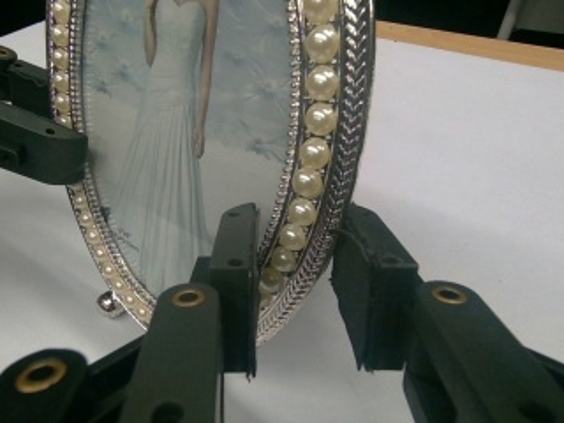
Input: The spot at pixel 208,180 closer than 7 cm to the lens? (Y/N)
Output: N
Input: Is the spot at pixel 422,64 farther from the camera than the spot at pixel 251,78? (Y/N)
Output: Y
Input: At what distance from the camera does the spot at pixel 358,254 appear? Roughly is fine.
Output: In this image, the depth of the spot at pixel 358,254 is roughly 8 cm.
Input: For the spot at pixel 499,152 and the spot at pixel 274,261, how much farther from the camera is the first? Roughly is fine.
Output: The spot at pixel 499,152 is farther from the camera than the spot at pixel 274,261 by 16 cm.
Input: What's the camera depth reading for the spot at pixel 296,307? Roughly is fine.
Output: From the look of it, the spot at pixel 296,307 is 9 cm from the camera.
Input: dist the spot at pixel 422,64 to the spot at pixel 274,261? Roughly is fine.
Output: Going straight from the spot at pixel 422,64 to the spot at pixel 274,261 covers 31 cm.
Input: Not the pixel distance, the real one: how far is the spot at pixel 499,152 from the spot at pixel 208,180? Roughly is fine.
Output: Going straight from the spot at pixel 499,152 to the spot at pixel 208,180 covers 21 cm.
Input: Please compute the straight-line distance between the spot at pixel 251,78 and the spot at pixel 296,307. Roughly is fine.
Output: From the spot at pixel 251,78 to the spot at pixel 296,307 it is 6 cm.
